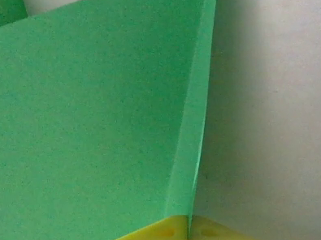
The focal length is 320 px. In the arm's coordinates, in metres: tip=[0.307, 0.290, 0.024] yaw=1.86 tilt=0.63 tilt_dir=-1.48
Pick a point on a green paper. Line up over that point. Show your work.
Green paper: pixel (71, 126)
Spot straight below the gripper: (208, 212)
Gap right in the picture ~ -0.040 m
Gap up in the picture ~ 0.027 m
Picture right, in the arm's axes = (cos(yaw), sin(yaw)) = (cos(1.86), sin(1.86)) = (-0.285, 0.958)
Picture up, in the arm's axes = (-sin(yaw), cos(yaw)) = (-0.958, -0.285)
Move = gap right * picture right + gap up * picture up = -0.040 * (-0.285, 0.958) + 0.027 * (-0.958, -0.285) = (-0.014, -0.046) m
Goal = tip + move = (0.307, 0.290) + (-0.014, -0.046) = (0.293, 0.244) m
Distance to move = sqrt((-0.014)**2 + (-0.046)**2) = 0.048 m
Lined up already (within 0.02 m)? 0.048 >= 0.02, so no
